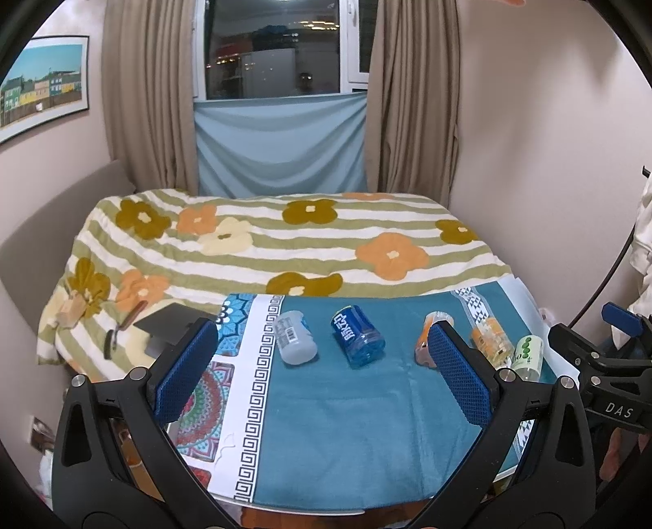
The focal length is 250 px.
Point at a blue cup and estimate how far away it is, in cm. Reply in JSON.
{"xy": [357, 337], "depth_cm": 36.6}
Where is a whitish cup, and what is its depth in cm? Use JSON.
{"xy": [294, 337], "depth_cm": 36.8}
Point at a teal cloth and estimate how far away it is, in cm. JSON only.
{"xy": [346, 415], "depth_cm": 31.0}
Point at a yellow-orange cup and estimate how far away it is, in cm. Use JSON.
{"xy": [491, 342], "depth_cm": 34.3}
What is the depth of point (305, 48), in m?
1.17
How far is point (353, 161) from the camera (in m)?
1.56
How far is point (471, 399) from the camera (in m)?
0.07
